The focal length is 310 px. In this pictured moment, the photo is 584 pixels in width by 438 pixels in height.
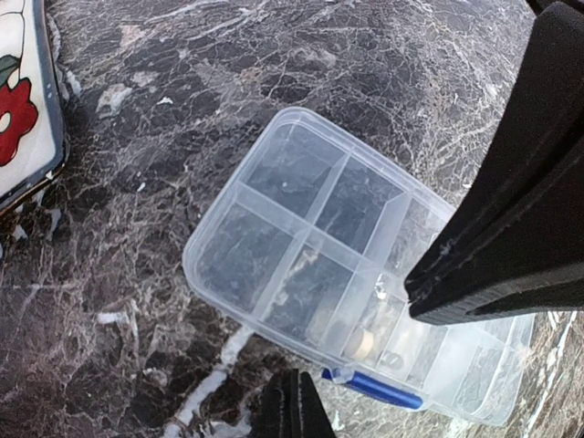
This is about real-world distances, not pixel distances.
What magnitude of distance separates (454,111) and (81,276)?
180 mm

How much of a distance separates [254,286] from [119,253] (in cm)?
4.7

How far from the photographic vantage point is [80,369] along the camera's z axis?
8.3cm

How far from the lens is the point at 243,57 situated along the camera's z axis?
0.119m

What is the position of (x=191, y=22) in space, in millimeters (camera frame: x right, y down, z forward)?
(-43, -90, 119)

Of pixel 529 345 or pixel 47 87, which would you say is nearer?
pixel 47 87

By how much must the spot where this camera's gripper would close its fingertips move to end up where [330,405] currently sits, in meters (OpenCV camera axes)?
(0.014, 0.012, 0.005)

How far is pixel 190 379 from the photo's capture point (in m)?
0.091

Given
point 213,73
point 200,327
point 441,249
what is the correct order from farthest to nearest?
point 213,73 → point 200,327 → point 441,249

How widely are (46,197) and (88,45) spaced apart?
7.3 centimetres

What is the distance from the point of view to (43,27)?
3.31 inches

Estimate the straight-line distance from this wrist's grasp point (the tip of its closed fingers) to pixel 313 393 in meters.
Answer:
0.018

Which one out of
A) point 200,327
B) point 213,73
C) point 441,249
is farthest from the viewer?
point 213,73

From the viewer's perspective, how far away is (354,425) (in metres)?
0.097

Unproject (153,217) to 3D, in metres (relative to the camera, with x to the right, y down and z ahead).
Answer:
(-0.044, -0.001, 0.099)

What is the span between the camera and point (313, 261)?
10.7 cm

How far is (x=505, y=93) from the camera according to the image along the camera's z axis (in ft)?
0.508

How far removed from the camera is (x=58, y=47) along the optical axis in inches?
4.10

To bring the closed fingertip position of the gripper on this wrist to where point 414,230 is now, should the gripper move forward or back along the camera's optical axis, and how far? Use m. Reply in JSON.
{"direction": "forward", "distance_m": 0.025}

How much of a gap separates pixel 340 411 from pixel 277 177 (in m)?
0.088

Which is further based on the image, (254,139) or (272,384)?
(254,139)

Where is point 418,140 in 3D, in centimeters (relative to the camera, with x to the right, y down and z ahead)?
(6.0, -3.6, 12.8)

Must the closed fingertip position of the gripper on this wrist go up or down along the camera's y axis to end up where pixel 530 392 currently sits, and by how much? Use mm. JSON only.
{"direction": "down", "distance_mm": 39}

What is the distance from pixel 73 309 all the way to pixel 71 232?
2.7 cm

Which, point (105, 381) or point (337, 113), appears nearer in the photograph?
point (105, 381)

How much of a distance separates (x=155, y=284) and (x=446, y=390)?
4.74 inches

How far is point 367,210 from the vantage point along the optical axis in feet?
0.378
